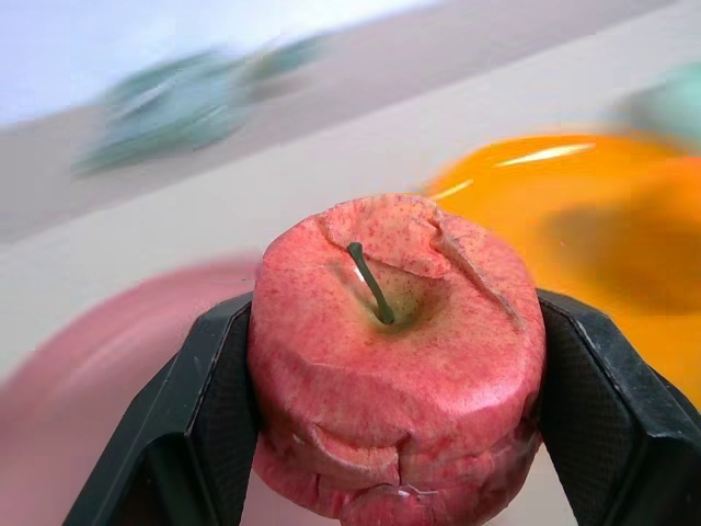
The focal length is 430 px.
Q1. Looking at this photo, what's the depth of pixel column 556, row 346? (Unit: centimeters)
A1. 7.5 cm.

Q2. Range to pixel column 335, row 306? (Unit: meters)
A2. 0.080 m.

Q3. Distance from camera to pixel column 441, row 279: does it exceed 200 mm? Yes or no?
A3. No.

